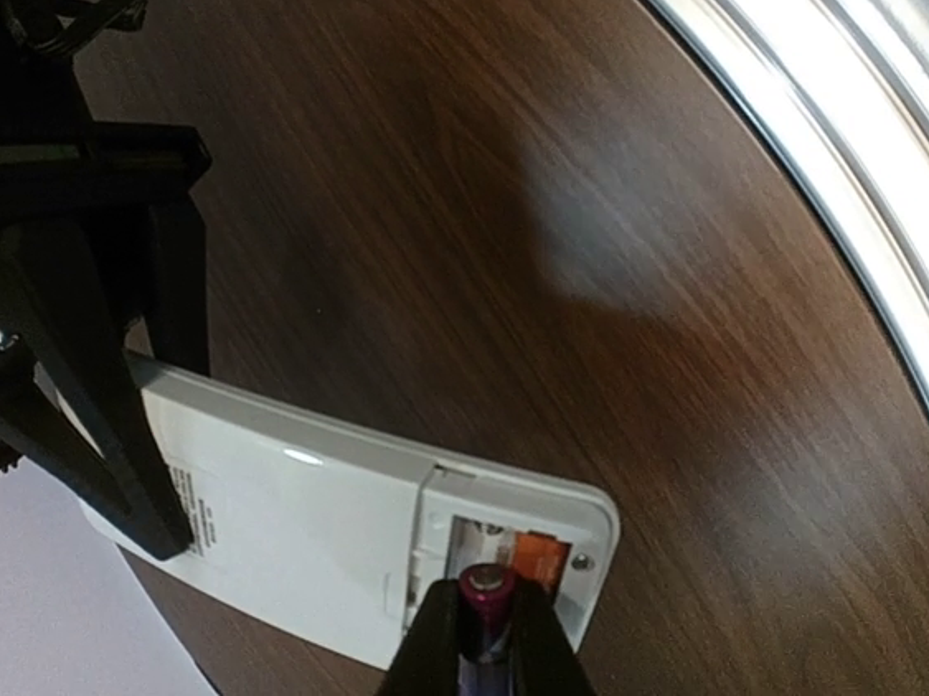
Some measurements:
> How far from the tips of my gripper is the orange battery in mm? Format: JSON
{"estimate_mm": 14}
